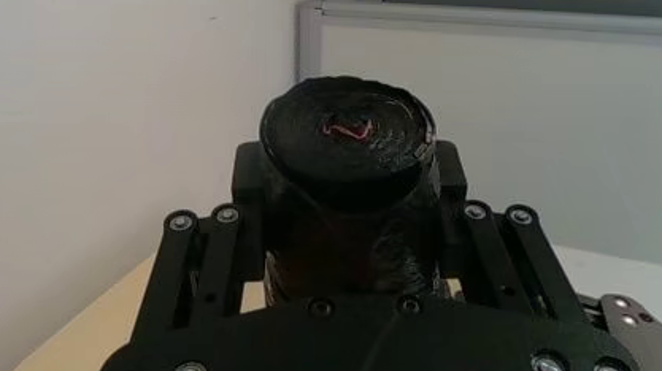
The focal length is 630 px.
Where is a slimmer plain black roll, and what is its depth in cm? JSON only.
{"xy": [348, 141], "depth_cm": 16.1}
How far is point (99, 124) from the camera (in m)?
0.51
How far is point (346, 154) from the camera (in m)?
0.16
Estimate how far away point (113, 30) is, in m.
0.52
